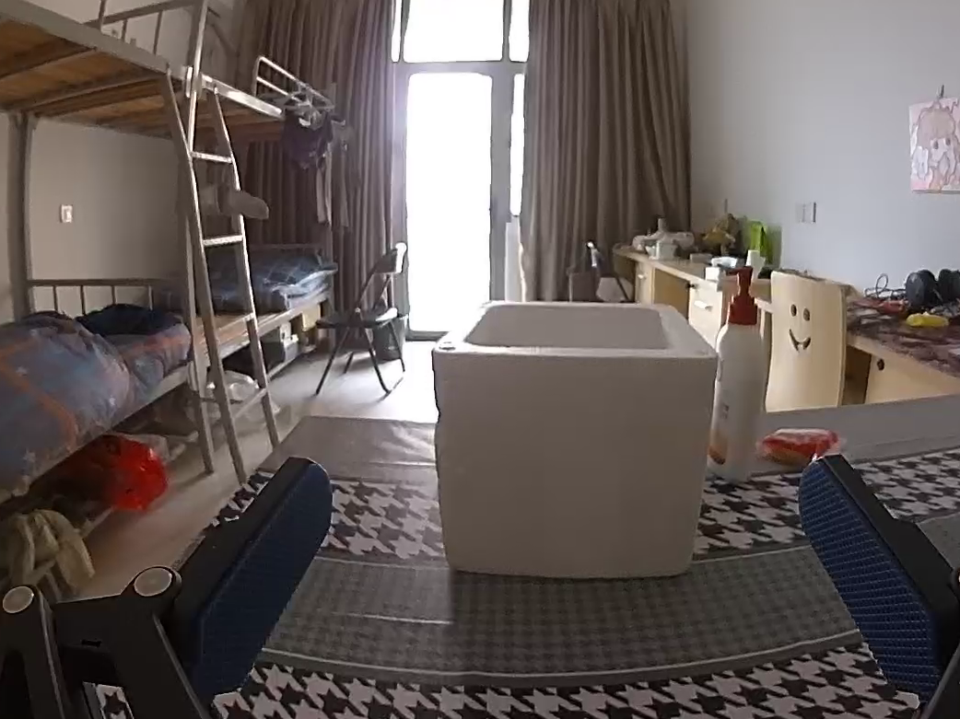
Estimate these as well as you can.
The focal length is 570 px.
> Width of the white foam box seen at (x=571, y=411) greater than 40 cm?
no
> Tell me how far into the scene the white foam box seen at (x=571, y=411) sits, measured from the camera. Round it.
33 cm
